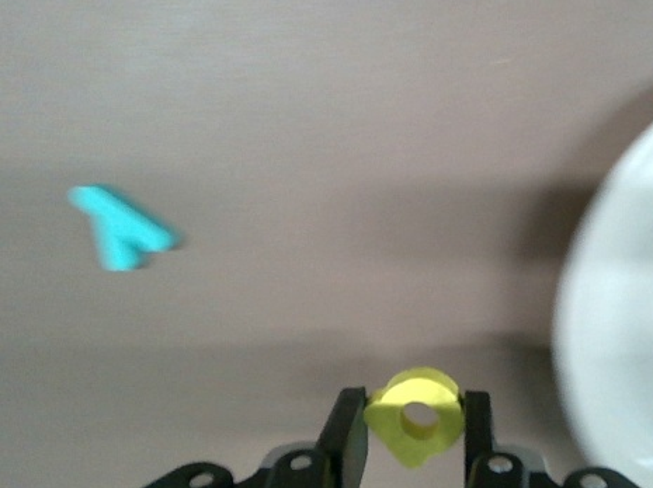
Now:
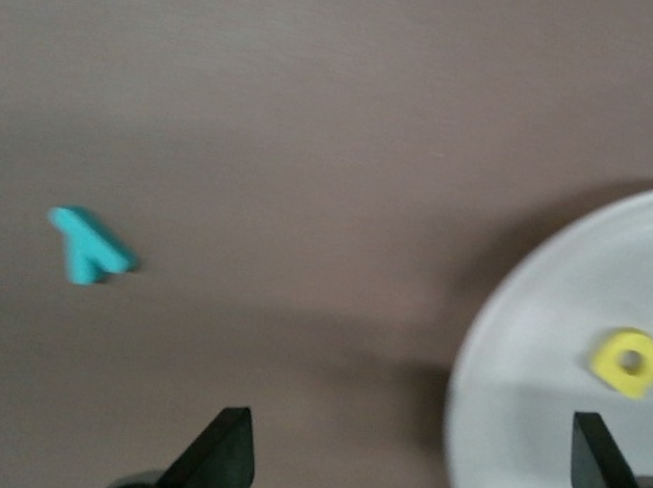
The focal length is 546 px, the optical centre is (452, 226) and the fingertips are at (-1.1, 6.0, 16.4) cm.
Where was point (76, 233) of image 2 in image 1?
[105, 213]
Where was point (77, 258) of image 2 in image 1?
[111, 241]
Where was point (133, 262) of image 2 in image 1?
[176, 237]
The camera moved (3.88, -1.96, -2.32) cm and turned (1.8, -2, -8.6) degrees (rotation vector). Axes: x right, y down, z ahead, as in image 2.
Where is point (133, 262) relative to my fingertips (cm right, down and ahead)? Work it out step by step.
In image 1: (176, 237)
Lens distortion: small
With the camera's turn undone = (176, 237) rotated by (-1.8, 2, 8.6) degrees = (200, 214)
Shift in x = 200 - 133 = 67 px
Pixels from centre = 200 - 452 = -252 px
Depth = (focal length * move right - pixels from centre * move ahead) / shift = (546 * 3.88 - (-252) * (-2.32)) / 67 = (2118.48 - 584.64) / 67 = 1533.84 / 67 = 22.9 cm
Right of the camera ~ -13.5 cm
Down from the camera ~ 1.5 cm
Offset = (right, down, depth) - fingertips = (-13.5, 1.5, 22.9) - (-1.1, 6.0, 16.4) = (-12.4, -4.5, 6.5) cm
If I closed now, would that point be between the fingertips? no
